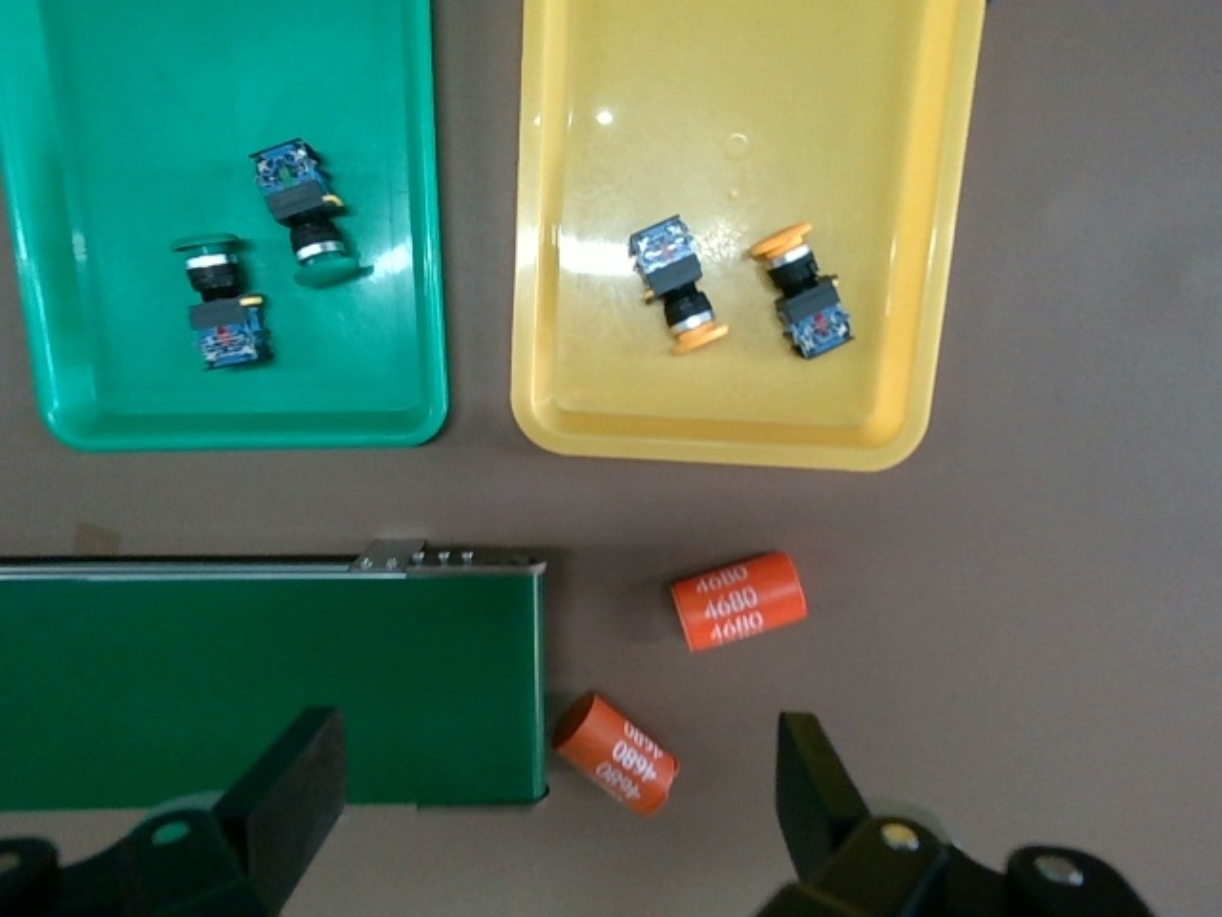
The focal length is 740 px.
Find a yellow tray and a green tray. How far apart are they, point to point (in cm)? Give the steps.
Yellow tray: at (739, 115), depth ≈ 45.7 cm
Green tray: at (138, 104), depth ≈ 44.7 cm
Gap in the image plane ≈ 36.9 cm
Depth gap = 45.7 - 44.7 = 1.0 cm
Straight-line distance = √(gap in the image plane² + depth gap²) = √(36.9² + 1.0²) = 36.9 cm
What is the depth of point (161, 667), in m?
0.44
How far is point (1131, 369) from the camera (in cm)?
49.4
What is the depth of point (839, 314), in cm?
45.4
